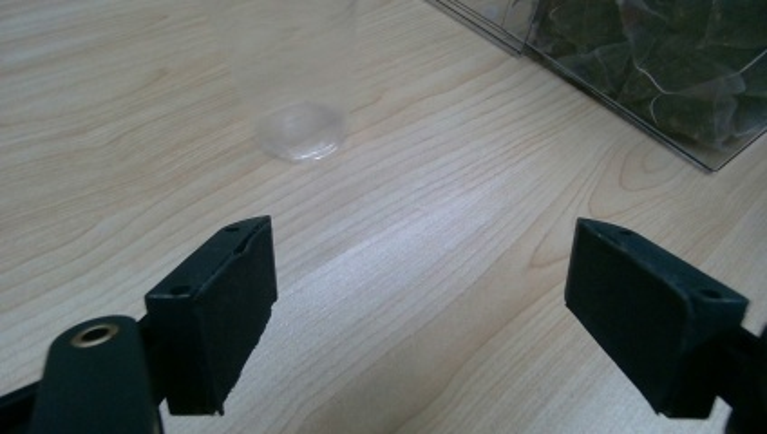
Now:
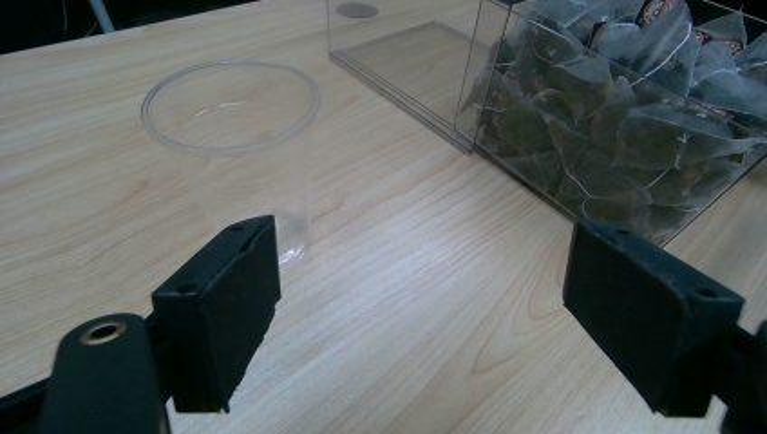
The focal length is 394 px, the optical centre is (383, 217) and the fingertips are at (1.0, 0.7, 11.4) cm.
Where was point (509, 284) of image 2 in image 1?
[567, 183]
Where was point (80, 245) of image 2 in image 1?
[97, 127]
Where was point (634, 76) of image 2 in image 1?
out of view
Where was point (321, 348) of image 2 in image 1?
[361, 236]
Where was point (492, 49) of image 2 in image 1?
out of view
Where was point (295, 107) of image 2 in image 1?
out of view
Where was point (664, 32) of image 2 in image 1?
out of view
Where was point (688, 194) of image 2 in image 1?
out of view
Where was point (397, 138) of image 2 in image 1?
[438, 38]
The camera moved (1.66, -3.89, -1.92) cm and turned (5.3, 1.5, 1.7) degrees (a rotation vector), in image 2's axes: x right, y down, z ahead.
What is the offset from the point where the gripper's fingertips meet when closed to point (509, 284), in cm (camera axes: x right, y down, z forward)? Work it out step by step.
In image 1: (567, 183)
Lens distortion: small
Corrected for the turn = (567, 183) rotated by (-5.3, -1.5, -1.7) degrees = (553, 215)
Disparity in y = 215 − 284 = -69 px
Pixels from centre = 215 − 217 = -2 px
Depth = (focal length × move down − pixels from centre × move ahead) ÷ disparity = (394 × (-3.89) − (-2) × (-1.92)) ÷ (-69) = (-1532.66 − 3.84) ÷ (-69) = -1536.5 ÷ (-69) = 22.3 cm
Right of the camera = (x − centre x) × depth ÷ focal length = (509 − 383) × 22.3 ÷ 394 = 7.1 cm
Down from the camera = (y − centre y) × depth ÷ focal length = (284 − 217) × 22.3 ÷ 394 = 3.8 cm
From the fingertips = (right, down, depth) − fingertips = (7.1, 3.8, 22.3) − (1.0, 0.7, 11.4) = (6.1, 3.1, 10.9) cm
Between the fingers? no
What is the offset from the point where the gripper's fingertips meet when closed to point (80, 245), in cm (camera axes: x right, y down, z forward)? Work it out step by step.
In image 1: (97, 127)
Lens distortion: small
Corrected for the turn = (97, 127) rotated by (-5.3, -1.5, -1.7) degrees = (84, 172)
Disparity in y = 172 − 245 = -73 px
Pixels from centre = 172 − 217 = -45 px
Depth = (focal length × move down − pixels from centre × move ahead) ÷ disparity = (394 × (-3.89) − (-45) × (-1.92)) ÷ (-73) = (-1532.66 − 86.4) ÷ (-73) = -1619.06 ÷ (-73) = 22.2 cm
Right of the camera ≈ -17.3 cm
Down from the camera ≈ 1.6 cm
From the fingertips = (right, down, depth) − fingertips = (-17.3, 1.6, 22.2) − (1.0, 0.7, 11.4) = (-18.3, 0.9, 10.8) cm
Between the fingers? no
